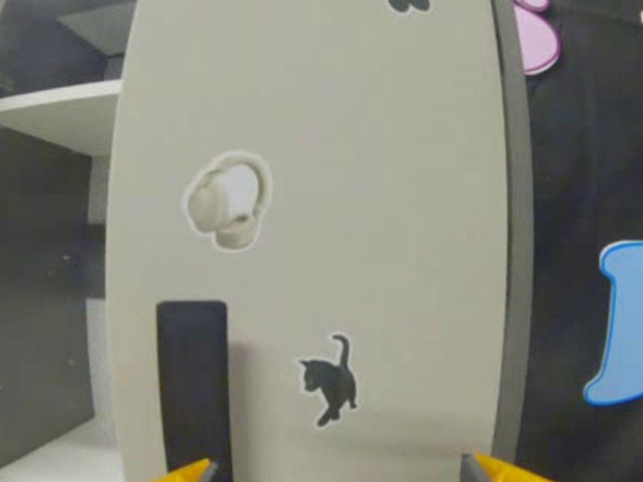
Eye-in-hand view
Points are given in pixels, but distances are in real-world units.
Straight-line distance, the spot at pixel (238,30) to the spot at pixel (76,470)?

The distance is about 55.4cm.

is the spot at pixel (509,15) more distant from the lens than the spot at pixel (238,30)

Yes

Of the spot at pixel (533,12) and the spot at pixel (509,292), which has the smaller depth?

That's the spot at pixel (509,292).

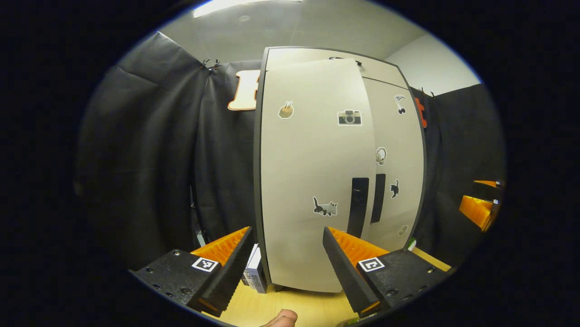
Straight-line distance, the spot at pixel (190,180) to the spot at pixel (293,123)?

The distance is about 60.3cm.

is the spot at pixel (190,180) more distant from the lens than the spot at pixel (293,123)

Yes

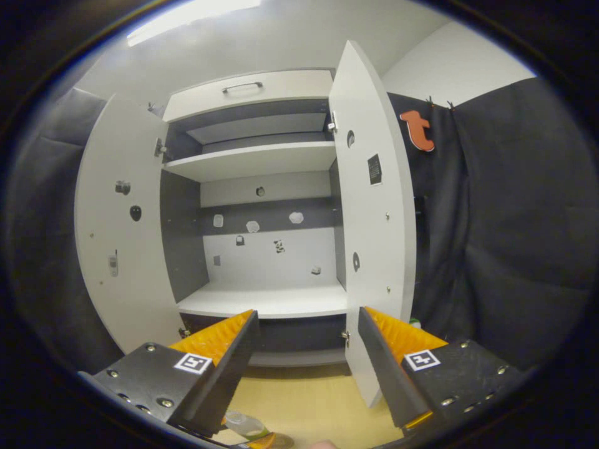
Straight-line distance, the spot at pixel (294,168) to the spot at pixel (184,242)?

The distance is about 46.5cm.

is the spot at pixel (218,348) more distant from the lens than the spot at pixel (294,168)

No

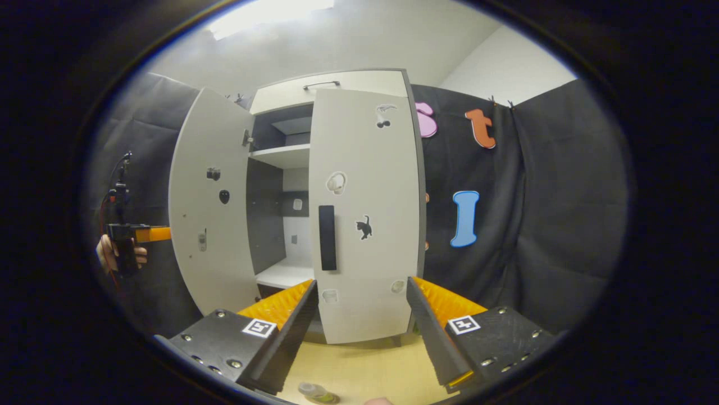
Straight-line distance, the spot at pixel (238,293) to the spot at pixel (263,85)?

The distance is about 78.1cm.

is the spot at pixel (365,198) more distant from the lens than the spot at pixel (477,95)

No

